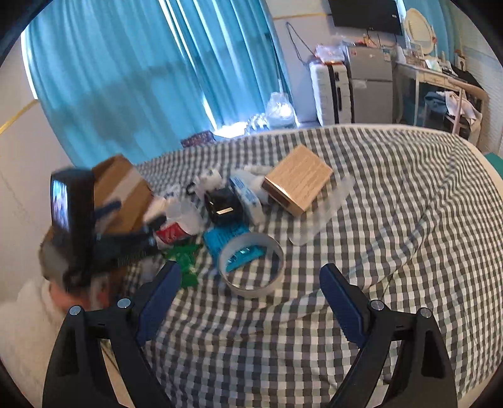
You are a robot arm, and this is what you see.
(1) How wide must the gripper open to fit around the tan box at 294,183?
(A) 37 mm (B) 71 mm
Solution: B
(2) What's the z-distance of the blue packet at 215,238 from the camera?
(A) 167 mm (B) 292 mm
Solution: B
